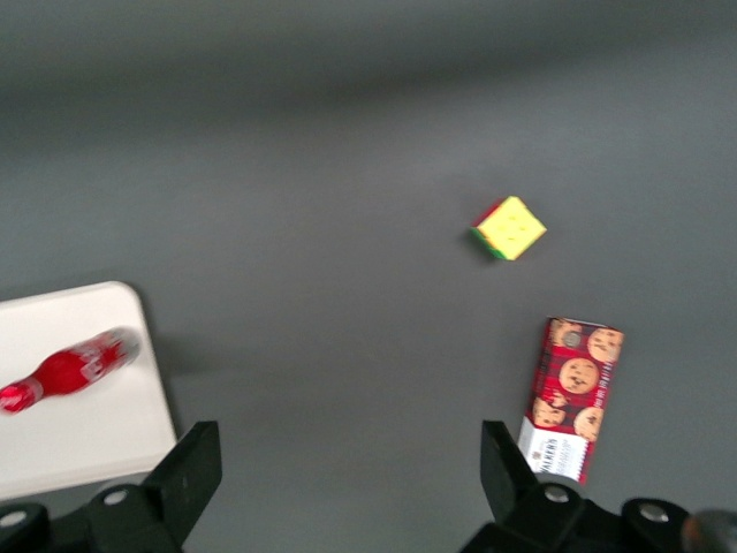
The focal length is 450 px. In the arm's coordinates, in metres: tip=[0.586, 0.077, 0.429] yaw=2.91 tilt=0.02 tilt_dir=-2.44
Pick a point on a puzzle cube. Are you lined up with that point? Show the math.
Puzzle cube: pixel (508, 227)
Where the gripper would land: (364, 280)
Error right in the picture: about 0.176 m
Error up in the picture: about 0.067 m
Picture right, in the arm's axes = (cos(yaw), sin(yaw)) = (cos(2.91), sin(2.91)) = (-0.973, 0.230)
Picture up, in the arm's axes = (-sin(yaw), cos(yaw)) = (-0.230, -0.973)
Move = error right * picture right + error up * picture up = 0.176 * (-0.973, 0.230) + 0.067 * (-0.230, -0.973) = (-0.187, -0.025) m
Goal = tip + move = (0.586, 0.077) + (-0.187, -0.025) = (0.399, 0.052) m
Length of the move = sqrt((-0.187)^2 + (-0.025)^2) = 0.189 m
Lined up (within 0.02 m)? 0.189 >= 0.02, so no
